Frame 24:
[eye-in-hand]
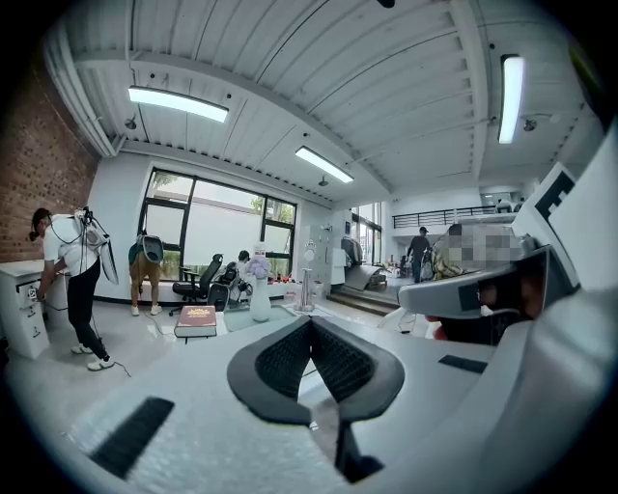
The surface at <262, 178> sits 2.97 metres from the camera.
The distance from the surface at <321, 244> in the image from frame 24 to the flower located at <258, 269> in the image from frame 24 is 3.09 metres.
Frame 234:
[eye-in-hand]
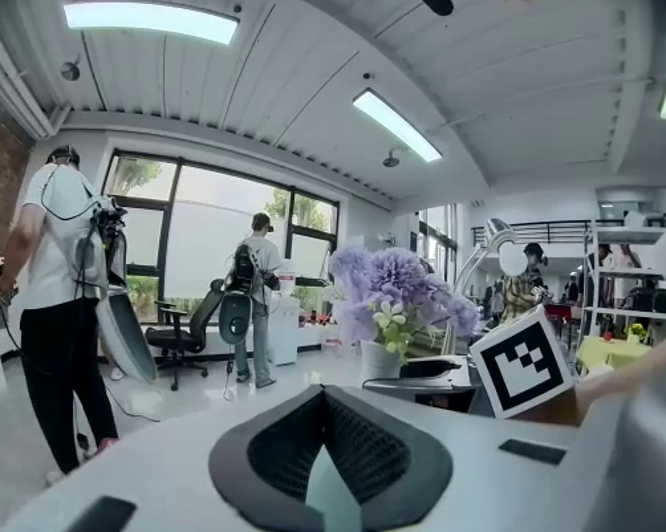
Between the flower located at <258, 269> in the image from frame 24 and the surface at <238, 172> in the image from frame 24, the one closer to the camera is the flower located at <258, 269> in the image from frame 24.
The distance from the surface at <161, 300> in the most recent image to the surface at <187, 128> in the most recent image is 2.08 metres.
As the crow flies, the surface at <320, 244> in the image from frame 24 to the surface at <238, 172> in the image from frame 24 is 2.49 metres.
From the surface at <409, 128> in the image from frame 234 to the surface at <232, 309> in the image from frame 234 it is 2.23 metres.
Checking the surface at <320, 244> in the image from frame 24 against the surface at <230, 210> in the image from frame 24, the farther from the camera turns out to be the surface at <320, 244> in the image from frame 24.
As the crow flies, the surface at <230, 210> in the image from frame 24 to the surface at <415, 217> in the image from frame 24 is 7.65 metres.
